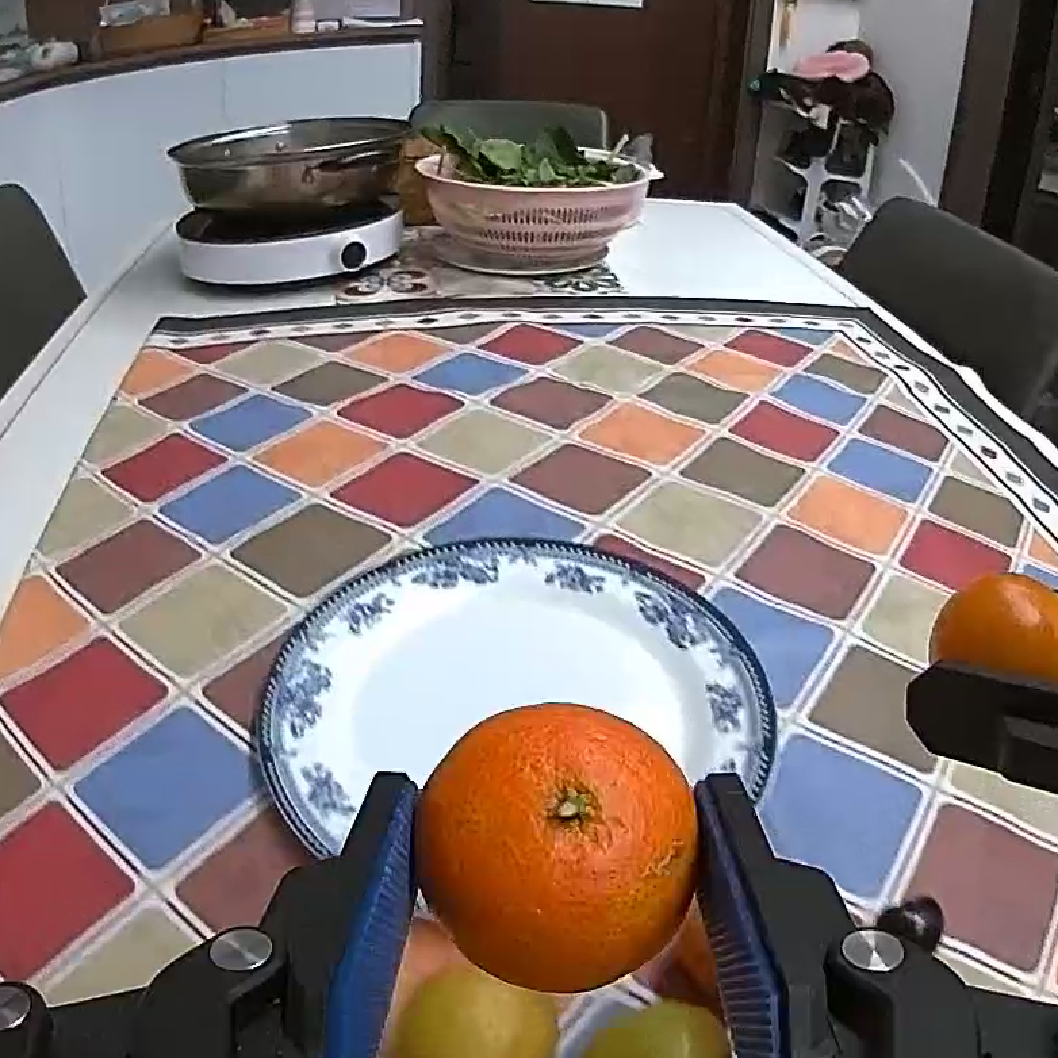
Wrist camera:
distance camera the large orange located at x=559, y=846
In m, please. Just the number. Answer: 0.096
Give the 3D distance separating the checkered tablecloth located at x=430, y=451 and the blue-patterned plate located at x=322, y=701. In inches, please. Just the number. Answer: 9.0
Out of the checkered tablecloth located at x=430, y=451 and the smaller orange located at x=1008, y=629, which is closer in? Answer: smaller orange
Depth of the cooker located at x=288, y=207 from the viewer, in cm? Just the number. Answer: 72.5
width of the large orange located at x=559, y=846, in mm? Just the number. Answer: 37
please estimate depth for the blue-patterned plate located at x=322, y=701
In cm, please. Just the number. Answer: 34.5
